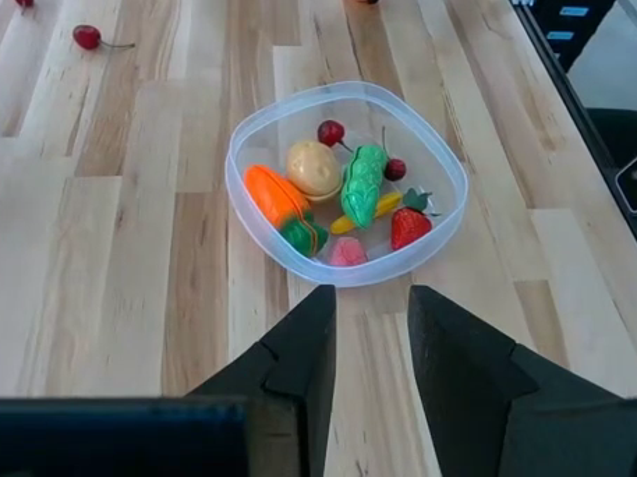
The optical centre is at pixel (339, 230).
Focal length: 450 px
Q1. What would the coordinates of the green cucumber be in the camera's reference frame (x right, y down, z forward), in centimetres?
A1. 1.9, -3.5, 34.8

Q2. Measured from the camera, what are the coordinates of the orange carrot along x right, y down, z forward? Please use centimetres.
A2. -5.2, -2.9, 33.7

